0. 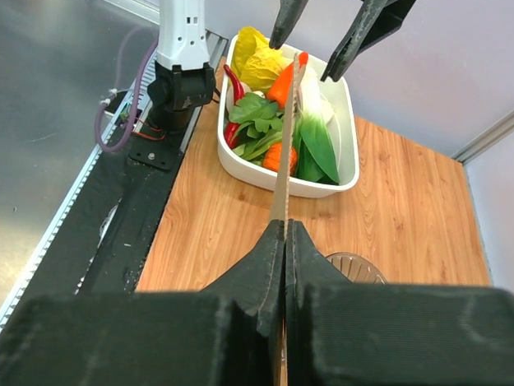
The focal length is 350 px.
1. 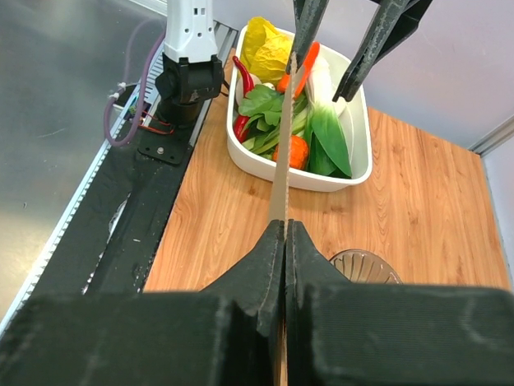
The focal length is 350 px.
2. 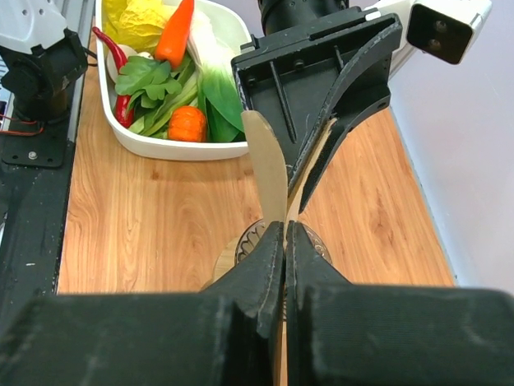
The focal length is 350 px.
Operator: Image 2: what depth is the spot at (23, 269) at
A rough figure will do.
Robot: approx. 0.45 m
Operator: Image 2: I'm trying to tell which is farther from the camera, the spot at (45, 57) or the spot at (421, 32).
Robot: the spot at (45, 57)
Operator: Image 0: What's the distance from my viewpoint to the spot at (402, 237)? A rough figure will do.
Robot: approx. 0.72 m
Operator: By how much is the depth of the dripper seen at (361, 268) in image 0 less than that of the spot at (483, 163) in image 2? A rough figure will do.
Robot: 0.28 m
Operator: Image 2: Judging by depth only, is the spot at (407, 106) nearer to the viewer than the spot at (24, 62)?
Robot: no
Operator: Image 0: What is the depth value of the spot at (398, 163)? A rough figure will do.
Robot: approx. 0.84 m
